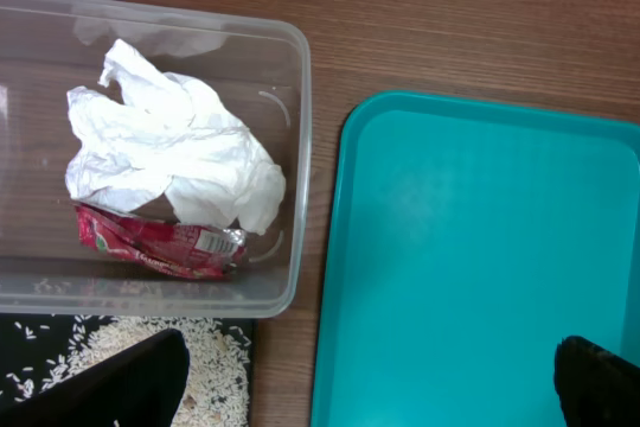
[INFO] depth of the red wrapper: 303 millimeters.
[INFO] Euclidean distance the red wrapper at (159,243) to the crumpled napkin at (170,142): 80 millimeters.
[INFO] the red wrapper long side: 124 millimeters.
[INFO] the red wrapper aperture needed: 38 millimeters.
